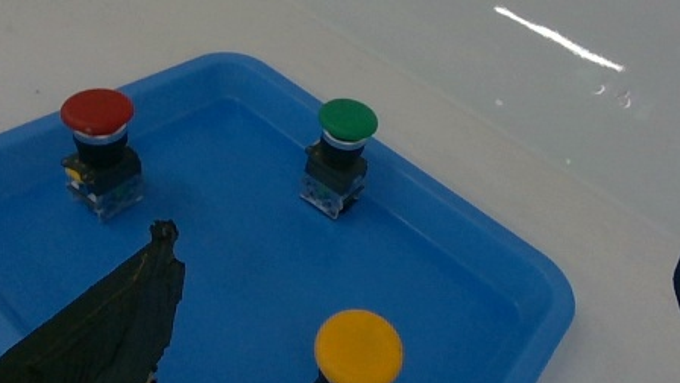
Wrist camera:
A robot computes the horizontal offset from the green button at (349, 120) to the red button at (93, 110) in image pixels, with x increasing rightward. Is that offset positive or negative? negative
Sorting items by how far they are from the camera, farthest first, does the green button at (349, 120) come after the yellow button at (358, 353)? no
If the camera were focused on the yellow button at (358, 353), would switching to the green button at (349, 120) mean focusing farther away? yes
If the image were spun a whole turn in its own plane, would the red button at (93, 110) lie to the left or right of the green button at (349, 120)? left
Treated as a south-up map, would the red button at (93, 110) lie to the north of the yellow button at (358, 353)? no
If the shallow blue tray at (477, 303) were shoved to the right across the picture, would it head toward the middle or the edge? the edge
